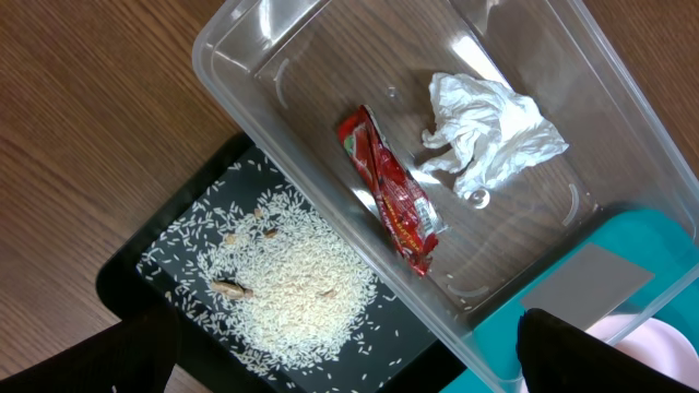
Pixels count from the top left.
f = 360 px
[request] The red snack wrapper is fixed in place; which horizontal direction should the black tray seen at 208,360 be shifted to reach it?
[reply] Right.
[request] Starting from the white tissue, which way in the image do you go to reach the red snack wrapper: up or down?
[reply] Down.
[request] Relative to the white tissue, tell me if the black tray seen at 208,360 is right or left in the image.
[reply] Left.
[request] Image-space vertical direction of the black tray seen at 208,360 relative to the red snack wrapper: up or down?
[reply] Down.
